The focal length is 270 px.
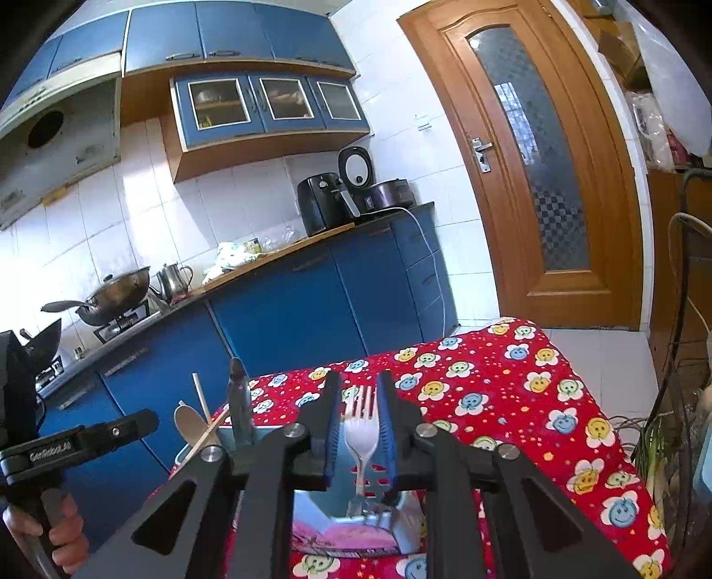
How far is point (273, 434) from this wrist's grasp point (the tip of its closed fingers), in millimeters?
59

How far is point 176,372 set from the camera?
0.60 metres

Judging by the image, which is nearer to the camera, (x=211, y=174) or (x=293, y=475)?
(x=293, y=475)

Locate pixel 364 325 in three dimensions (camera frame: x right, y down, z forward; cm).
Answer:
(2.9, 6.2, 107.7)

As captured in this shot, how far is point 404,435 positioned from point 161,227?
1.29m

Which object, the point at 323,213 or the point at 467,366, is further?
the point at 323,213

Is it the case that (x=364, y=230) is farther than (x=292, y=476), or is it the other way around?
(x=364, y=230)

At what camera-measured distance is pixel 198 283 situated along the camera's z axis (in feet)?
3.52

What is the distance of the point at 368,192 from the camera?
1.35 m

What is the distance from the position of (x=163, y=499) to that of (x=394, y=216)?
126.5cm

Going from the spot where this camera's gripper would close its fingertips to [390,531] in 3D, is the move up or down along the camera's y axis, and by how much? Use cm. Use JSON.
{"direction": "down", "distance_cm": 11.2}

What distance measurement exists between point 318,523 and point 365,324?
947 millimetres

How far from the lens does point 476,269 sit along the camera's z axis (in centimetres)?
141.2

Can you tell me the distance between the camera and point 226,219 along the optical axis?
1156 millimetres

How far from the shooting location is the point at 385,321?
45.80 inches

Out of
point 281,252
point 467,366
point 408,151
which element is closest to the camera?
point 467,366

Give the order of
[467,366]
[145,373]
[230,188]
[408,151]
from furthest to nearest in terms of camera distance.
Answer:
[408,151], [230,188], [145,373], [467,366]

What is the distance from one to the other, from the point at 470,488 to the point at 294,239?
117.8 centimetres

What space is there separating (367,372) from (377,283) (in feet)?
2.39

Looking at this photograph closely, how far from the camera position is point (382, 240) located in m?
1.15

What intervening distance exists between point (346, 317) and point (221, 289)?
474 millimetres

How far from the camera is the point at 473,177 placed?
45.82 inches

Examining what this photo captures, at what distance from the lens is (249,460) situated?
0.07 metres

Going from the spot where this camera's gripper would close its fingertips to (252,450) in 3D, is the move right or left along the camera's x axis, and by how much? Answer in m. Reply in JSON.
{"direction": "left", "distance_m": 0.032}

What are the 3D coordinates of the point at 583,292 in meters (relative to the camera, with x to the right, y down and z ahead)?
(1.114, -0.085, 1.001)

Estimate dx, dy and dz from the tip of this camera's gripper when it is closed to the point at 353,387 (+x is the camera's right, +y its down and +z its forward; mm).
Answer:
(-5, 81, 273)

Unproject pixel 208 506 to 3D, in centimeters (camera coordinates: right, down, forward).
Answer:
(-3.7, 4.9, 4.7)
